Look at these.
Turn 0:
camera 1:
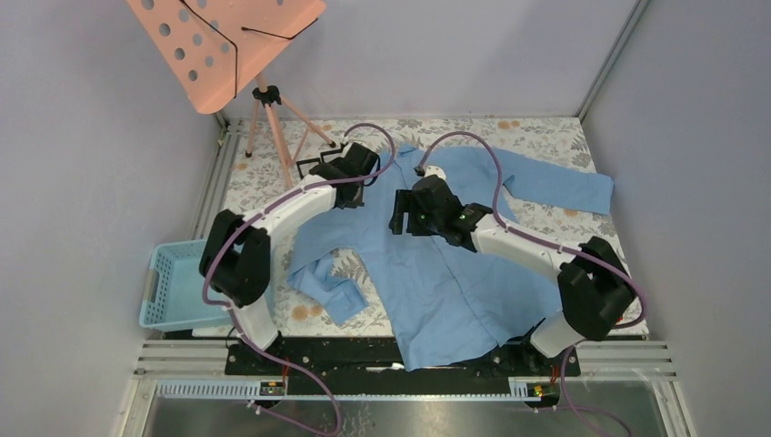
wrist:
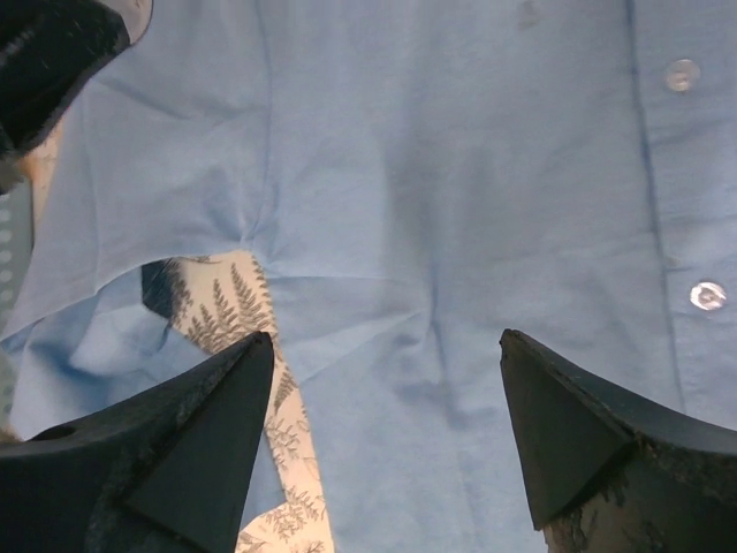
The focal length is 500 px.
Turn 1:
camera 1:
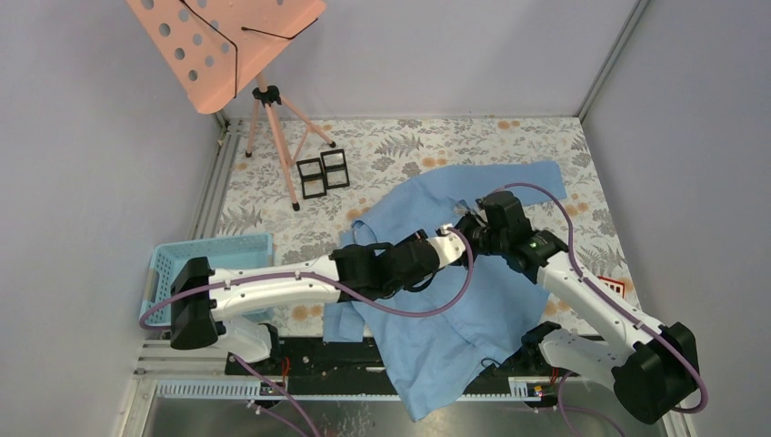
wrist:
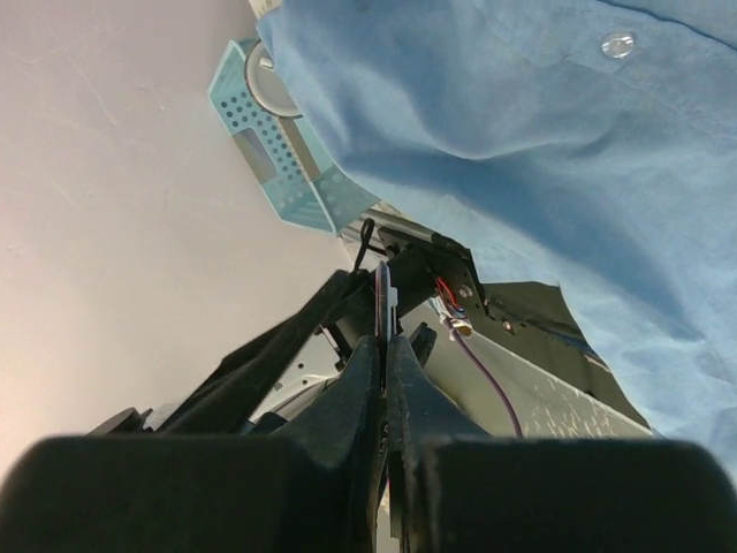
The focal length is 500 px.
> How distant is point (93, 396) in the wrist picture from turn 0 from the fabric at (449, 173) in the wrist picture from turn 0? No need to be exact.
~25 centimeters.
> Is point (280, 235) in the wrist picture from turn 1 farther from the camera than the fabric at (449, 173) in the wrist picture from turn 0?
Yes.
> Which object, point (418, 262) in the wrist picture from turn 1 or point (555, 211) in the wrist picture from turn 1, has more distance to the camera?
Point (418, 262) in the wrist picture from turn 1.
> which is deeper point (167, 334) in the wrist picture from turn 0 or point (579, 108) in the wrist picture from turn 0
Point (167, 334) in the wrist picture from turn 0.
